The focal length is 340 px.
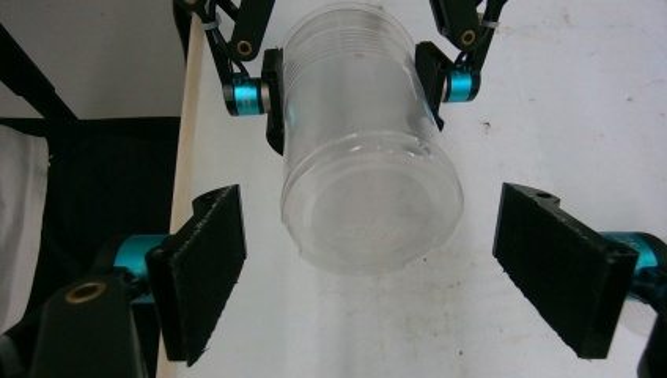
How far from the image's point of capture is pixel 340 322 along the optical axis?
0.803ft

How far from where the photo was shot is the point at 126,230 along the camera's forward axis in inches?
14.97

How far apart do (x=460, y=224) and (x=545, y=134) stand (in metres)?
0.126

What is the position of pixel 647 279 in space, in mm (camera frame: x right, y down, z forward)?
(60, 17, 65)

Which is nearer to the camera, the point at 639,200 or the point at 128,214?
the point at 639,200

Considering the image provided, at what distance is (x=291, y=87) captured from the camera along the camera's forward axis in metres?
0.132

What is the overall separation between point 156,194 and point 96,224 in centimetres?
6.9

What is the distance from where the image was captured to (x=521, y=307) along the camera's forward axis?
25.6 cm

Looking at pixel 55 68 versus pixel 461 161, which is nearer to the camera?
pixel 461 161

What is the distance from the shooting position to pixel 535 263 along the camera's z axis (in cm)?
8.2

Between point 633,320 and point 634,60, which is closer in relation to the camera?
point 633,320

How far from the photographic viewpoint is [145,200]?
395 millimetres

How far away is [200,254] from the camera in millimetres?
74

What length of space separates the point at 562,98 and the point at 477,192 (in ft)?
0.462

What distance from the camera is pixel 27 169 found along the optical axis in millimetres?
379

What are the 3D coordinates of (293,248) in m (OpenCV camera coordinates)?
(-0.030, 0.044, 0.261)

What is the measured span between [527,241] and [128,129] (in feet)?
1.761

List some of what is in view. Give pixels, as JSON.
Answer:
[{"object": "clear plastic cup", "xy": [370, 166]}]
